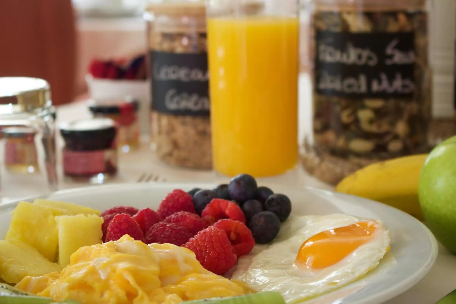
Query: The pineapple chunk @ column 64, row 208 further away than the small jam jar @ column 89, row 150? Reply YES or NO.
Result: NO.
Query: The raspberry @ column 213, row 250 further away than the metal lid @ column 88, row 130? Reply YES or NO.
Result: NO.
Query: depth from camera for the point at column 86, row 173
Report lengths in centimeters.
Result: 59.4 cm.
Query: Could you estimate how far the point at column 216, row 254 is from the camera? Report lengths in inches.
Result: 16.2 in.
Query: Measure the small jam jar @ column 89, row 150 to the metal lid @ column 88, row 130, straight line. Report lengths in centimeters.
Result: 1.4 cm.
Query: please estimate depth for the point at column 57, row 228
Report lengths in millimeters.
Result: 428 mm.
